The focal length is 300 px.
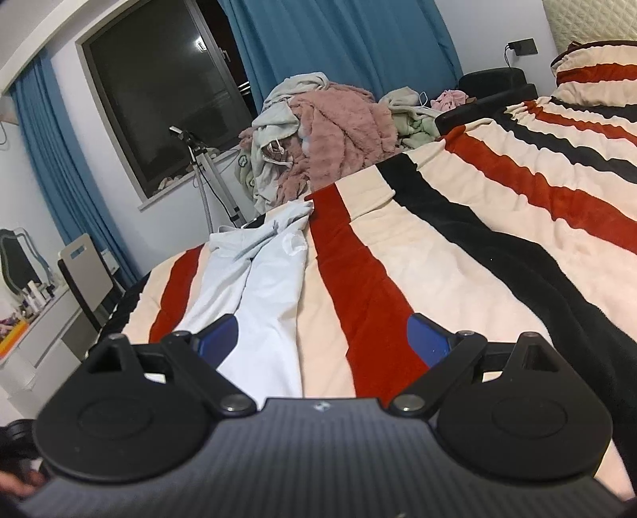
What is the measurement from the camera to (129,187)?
1.695 m

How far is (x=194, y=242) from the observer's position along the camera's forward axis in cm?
189.1

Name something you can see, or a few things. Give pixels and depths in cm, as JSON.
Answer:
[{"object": "tripod", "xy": [207, 175], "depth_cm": 146.4}, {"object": "bed cover", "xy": [458, 255], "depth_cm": 37.9}, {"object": "chair", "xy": [86, 275], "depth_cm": 115.8}]

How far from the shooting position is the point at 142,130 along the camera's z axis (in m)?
1.648

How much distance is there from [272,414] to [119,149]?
2189 mm

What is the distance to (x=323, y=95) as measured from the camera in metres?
1.236

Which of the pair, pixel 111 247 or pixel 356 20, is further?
pixel 111 247

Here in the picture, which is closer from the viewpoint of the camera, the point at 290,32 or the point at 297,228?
the point at 297,228

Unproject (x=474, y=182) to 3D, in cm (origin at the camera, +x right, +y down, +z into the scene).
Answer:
(30.1, -13.0, 52.8)

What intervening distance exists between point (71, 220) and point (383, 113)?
2126 mm

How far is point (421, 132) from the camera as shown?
1.302 metres

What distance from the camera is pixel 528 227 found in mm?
347

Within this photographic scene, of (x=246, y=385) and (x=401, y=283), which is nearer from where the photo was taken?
(x=246, y=385)

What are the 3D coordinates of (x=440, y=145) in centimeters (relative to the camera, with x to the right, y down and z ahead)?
(29.8, -26.2, 68.8)

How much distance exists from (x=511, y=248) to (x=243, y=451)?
1.231 ft

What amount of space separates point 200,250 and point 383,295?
1.920ft

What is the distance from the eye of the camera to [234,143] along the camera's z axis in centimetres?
180.3

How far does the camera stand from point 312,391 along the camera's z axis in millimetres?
274
